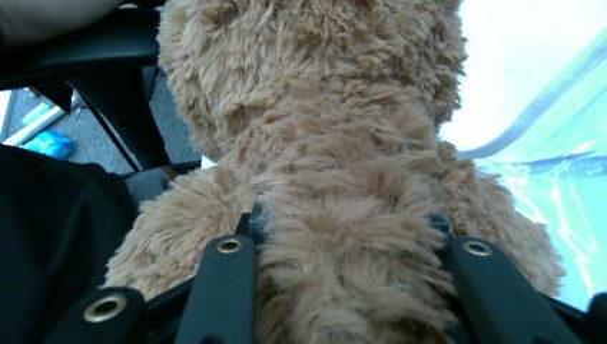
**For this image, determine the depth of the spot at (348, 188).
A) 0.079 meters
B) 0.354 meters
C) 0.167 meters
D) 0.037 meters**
A) 0.079 meters

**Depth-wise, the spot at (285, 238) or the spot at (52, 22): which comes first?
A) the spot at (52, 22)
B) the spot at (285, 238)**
B) the spot at (285, 238)

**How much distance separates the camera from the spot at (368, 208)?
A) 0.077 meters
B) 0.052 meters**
A) 0.077 meters

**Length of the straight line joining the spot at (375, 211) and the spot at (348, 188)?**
0.009 meters

